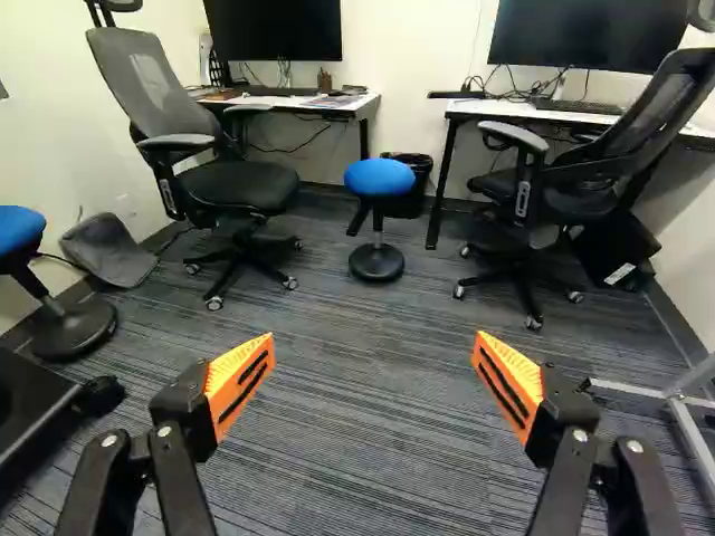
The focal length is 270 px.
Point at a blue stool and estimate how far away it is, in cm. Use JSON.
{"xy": [375, 179], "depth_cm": 111.0}
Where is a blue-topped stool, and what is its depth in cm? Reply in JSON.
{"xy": [73, 329], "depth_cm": 111.6}
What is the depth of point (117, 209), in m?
1.494
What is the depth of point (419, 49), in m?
1.561
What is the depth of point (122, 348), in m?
1.158
